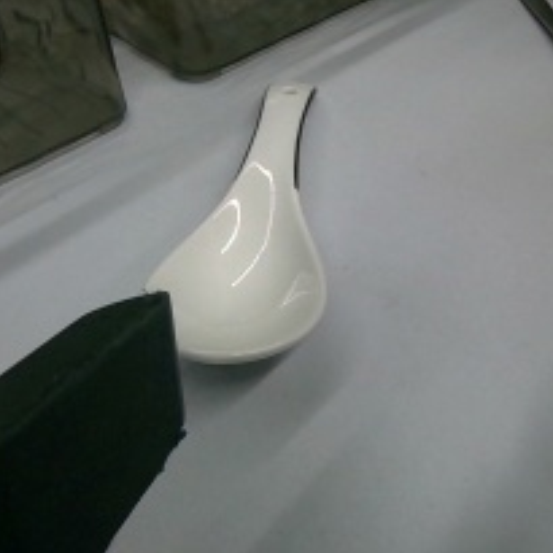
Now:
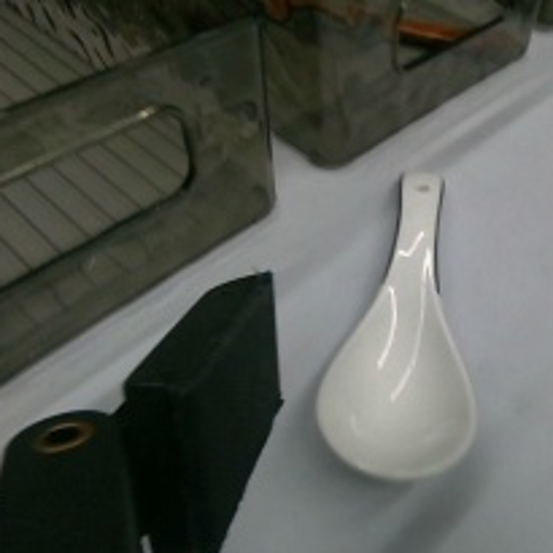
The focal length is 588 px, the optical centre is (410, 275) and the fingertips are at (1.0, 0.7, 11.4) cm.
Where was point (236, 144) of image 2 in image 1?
[58, 34]
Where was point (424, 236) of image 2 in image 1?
[286, 136]
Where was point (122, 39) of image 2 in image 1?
out of view
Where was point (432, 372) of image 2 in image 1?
[281, 258]
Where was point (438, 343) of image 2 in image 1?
[291, 232]
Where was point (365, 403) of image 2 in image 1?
[202, 294]
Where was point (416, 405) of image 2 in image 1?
[260, 290]
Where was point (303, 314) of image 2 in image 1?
[148, 218]
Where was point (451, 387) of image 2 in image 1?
[304, 276]
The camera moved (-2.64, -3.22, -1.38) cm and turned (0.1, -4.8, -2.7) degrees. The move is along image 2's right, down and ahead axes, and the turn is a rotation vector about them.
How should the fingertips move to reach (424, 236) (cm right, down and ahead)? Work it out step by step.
Same point in image 1: (286, 136)
Lens distortion: small
Corrected for the turn = (286, 136) rotated by (-0.1, 4.8, 2.7) degrees = (343, 134)
Disparity in y = 134 - 236 = -102 px
Pixels from centre = 134 - 275 = -141 px
Depth = (focal length * move down - pixels from centre * move ahead) / disparity = (588 * (-3.22) - (-141) * (-1.38)) / (-102) = (-1893.36 - 194.58) / (-102) = -2087.94 / (-102) = 20.5 cm
Right of the camera = (x - centre x) * depth / focal length = (424 - 410) * 20.5 / 588 = 0.5 cm
Down from the camera = (y - centre y) * depth / focal length = (236 - 275) * 20.5 / 588 = -1.4 cm
From the fingertips = (right, down, depth) - fingertips = (0.5, -1.4, 20.5) - (1.0, 0.7, 11.4) = (-0.5, -2.1, 9.1) cm
Between the fingers? no
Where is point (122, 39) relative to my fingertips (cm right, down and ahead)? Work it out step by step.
Same point in image 1: out of view, so can't triangulate
Depth by eye: about 23.4 cm
Right of the camera: about -11.6 cm
Down from the camera: about -9.5 cm
From the fingertips = (right, down, depth) - fingertips = (-11.6, -9.5, 23.4) - (1.0, 0.7, 11.4) = (-12.6, -10.2, 12.0) cm
Between the fingers? no
